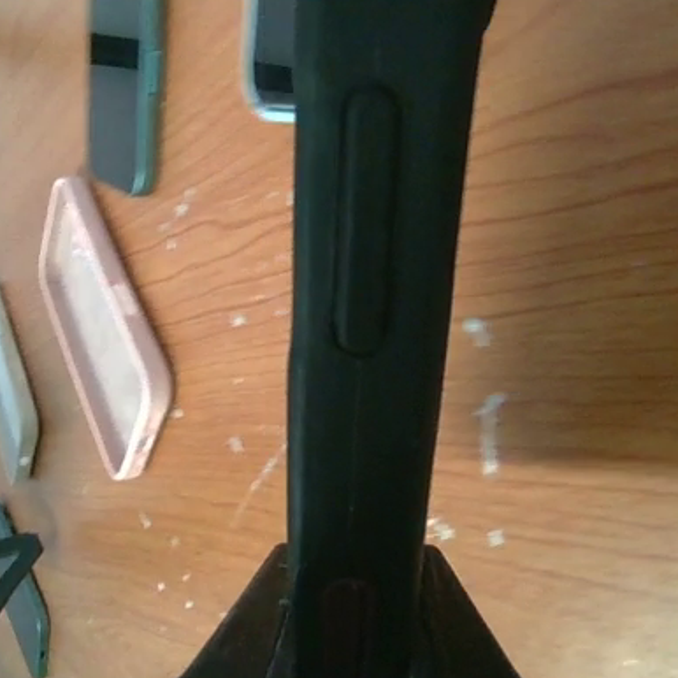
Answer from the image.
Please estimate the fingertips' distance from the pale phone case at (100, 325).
about 0.282 m
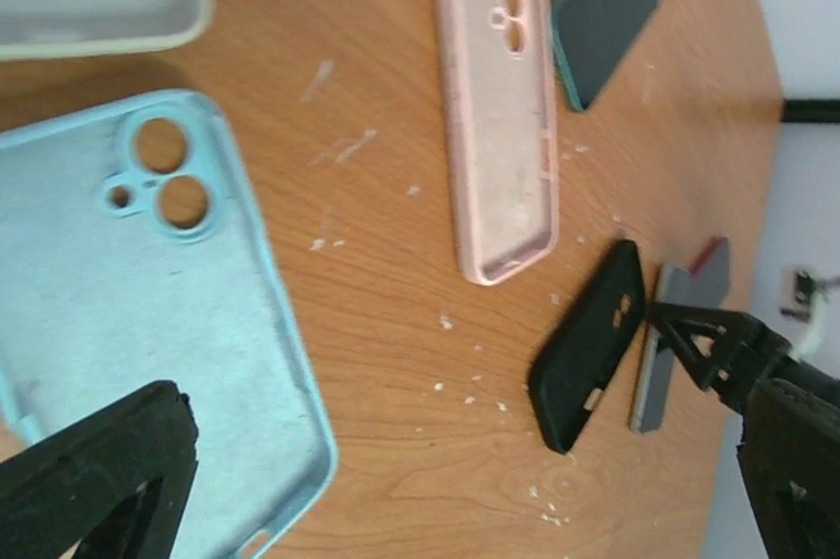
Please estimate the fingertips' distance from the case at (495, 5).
about 0.228 m
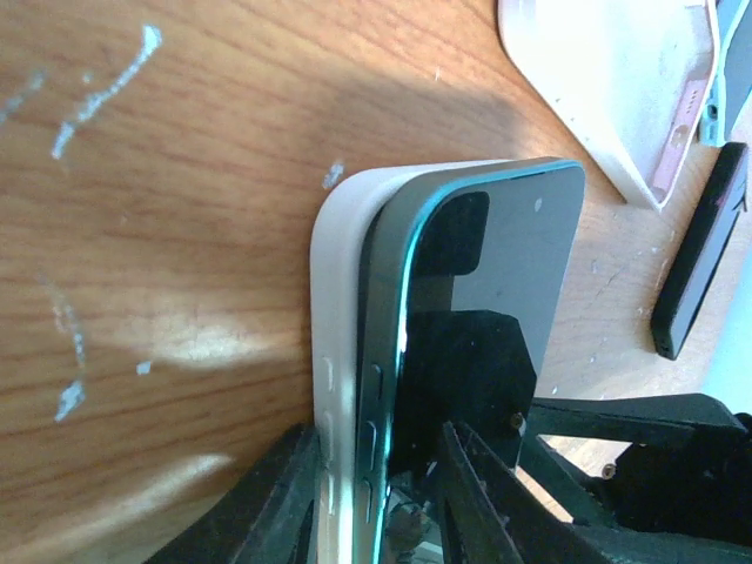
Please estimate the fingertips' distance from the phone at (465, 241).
about 0.047 m
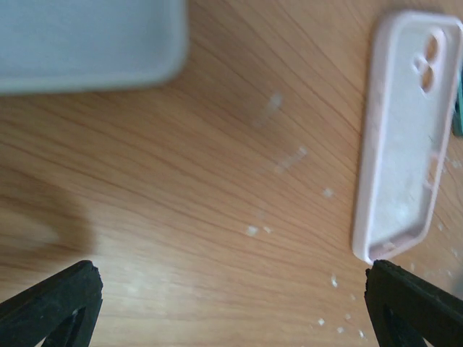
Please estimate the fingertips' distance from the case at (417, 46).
about 0.170 m
